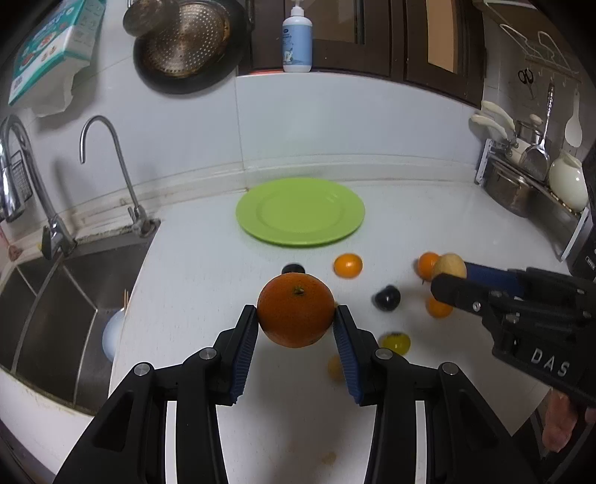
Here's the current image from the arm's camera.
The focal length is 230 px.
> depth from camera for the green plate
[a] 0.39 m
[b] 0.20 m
a
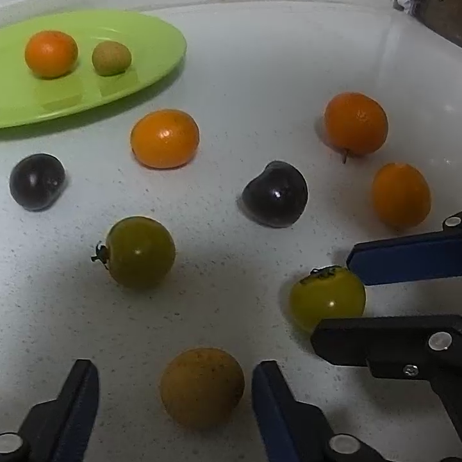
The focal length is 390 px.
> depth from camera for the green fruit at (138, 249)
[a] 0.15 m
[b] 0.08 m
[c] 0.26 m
a
